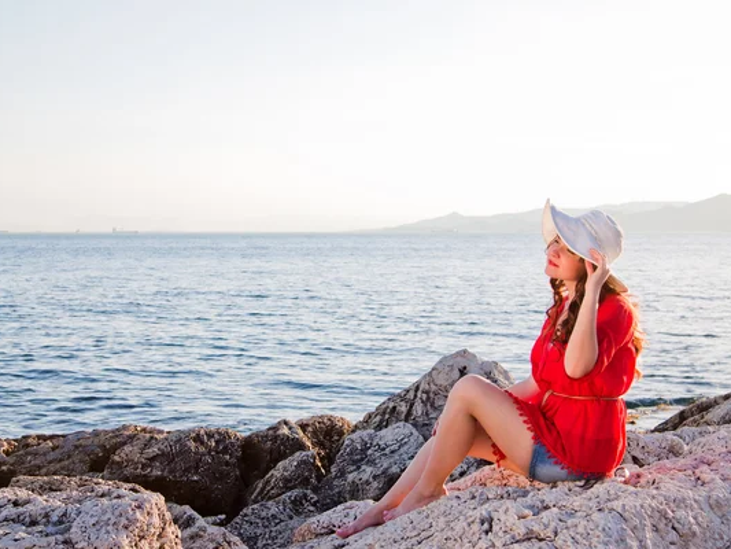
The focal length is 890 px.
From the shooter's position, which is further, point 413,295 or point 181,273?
point 181,273

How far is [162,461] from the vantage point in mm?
8222

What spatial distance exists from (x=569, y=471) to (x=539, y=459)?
0.16 metres

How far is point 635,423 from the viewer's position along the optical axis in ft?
47.4

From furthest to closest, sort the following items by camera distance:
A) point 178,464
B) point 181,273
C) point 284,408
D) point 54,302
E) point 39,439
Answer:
1. point 181,273
2. point 54,302
3. point 284,408
4. point 39,439
5. point 178,464

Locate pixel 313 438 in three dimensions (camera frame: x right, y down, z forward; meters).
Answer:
(-0.56, 1.77, 9.68)

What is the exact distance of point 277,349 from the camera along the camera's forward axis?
2592cm

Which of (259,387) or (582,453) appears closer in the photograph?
(582,453)

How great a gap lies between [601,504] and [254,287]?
4976cm

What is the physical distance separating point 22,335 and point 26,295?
55.8 feet

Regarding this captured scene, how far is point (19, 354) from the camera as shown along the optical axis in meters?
23.9

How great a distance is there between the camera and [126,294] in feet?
152

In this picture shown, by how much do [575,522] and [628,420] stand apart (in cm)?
1155

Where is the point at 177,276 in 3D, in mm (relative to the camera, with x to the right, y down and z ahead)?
(-13280, 147, 63160)

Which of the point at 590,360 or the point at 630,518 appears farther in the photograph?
the point at 590,360

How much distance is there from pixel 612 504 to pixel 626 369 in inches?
38.7

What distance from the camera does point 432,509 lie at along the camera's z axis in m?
4.42

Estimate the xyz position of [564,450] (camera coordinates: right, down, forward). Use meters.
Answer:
(1.02, 0.91, 4.60)

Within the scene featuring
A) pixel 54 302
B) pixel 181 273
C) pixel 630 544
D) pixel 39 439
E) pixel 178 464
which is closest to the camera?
pixel 630 544

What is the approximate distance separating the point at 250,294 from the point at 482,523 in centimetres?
4399

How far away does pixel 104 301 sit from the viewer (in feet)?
136

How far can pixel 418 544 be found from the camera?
162 inches

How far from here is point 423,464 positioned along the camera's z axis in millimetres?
4987
